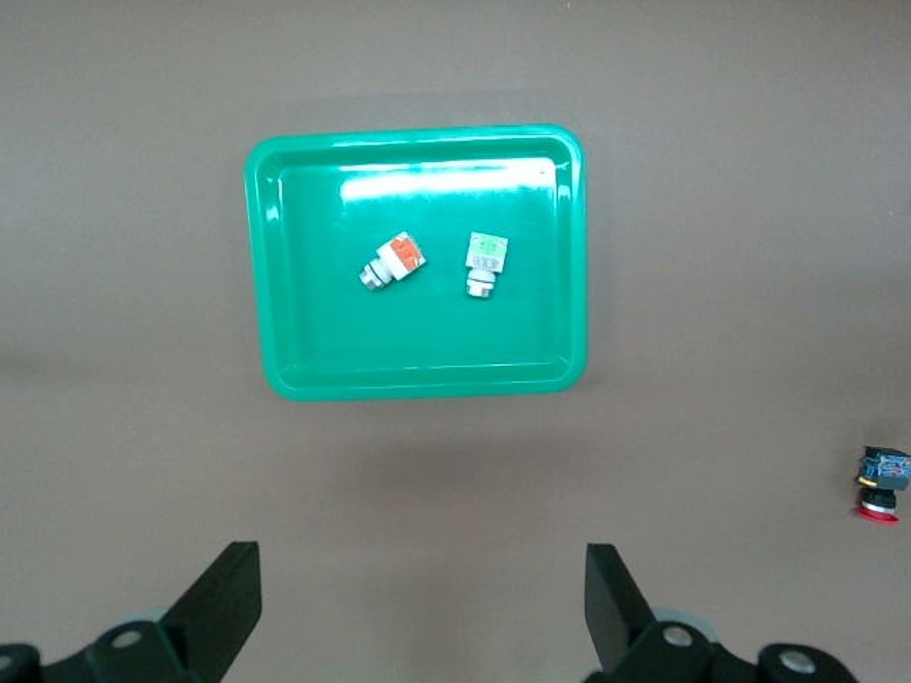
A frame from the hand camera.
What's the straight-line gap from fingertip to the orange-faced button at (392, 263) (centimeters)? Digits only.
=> 40.9
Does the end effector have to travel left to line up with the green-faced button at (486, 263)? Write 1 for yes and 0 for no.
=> 0
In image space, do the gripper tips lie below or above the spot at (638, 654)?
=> above
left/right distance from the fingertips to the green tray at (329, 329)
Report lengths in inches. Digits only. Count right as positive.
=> -5.1
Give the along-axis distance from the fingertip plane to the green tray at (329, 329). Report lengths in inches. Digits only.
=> 16.8
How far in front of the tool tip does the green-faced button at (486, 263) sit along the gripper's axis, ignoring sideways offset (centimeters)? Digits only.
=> 39.0
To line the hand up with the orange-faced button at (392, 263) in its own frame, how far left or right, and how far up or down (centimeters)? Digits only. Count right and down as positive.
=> (-5.7, -11.1)
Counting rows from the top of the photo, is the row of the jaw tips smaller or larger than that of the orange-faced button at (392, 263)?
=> larger
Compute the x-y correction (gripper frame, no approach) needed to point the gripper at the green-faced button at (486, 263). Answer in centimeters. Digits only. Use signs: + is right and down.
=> (3.5, -11.1)
